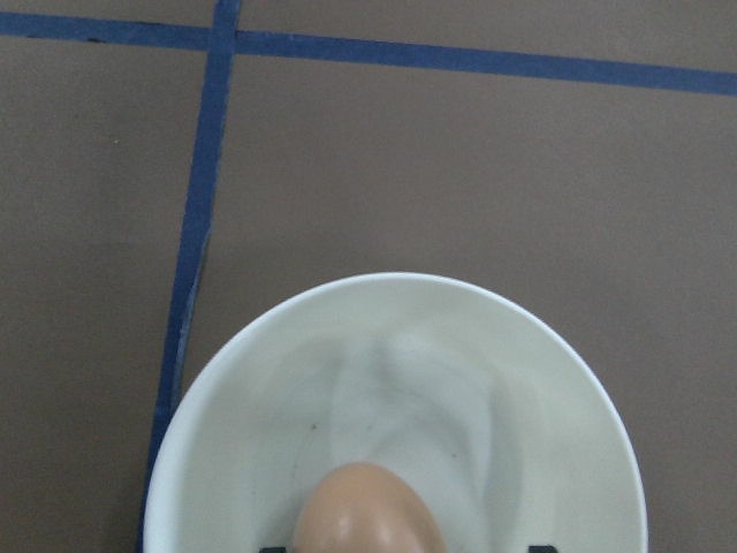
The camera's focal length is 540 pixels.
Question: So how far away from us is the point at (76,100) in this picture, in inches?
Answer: Its depth is about 7.7 in.

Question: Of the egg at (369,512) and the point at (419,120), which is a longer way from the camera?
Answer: The point at (419,120), I'd say.

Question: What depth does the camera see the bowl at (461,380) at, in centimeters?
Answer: That's 17.3 cm.

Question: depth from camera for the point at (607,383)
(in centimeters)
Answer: 18.6 cm from the camera.

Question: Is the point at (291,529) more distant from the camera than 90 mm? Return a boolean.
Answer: True

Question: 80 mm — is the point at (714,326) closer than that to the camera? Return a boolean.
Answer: False

